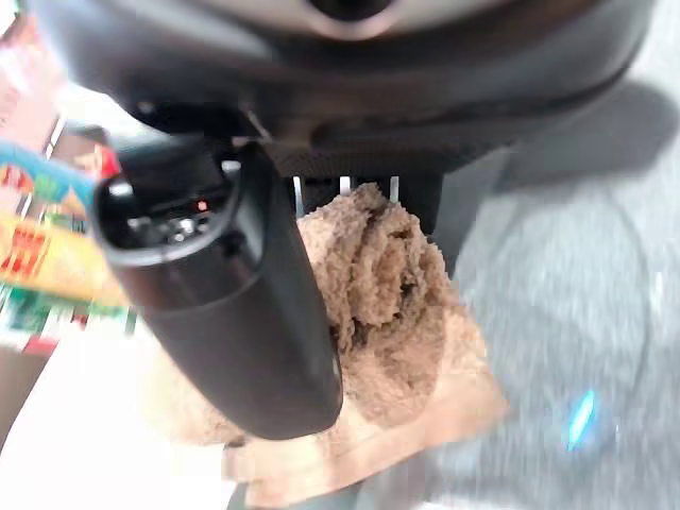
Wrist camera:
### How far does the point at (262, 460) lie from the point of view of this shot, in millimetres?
Its depth is about 122 millimetres.

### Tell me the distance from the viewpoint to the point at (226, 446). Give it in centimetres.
The point at (226, 446) sits about 12.9 centimetres away.

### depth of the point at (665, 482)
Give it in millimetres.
It's 83 millimetres away.

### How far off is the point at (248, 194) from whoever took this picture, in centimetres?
I'd estimate 5.5 centimetres.

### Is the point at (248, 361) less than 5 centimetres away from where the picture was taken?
No.

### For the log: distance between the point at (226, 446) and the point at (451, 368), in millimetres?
Roughly 95 millimetres.

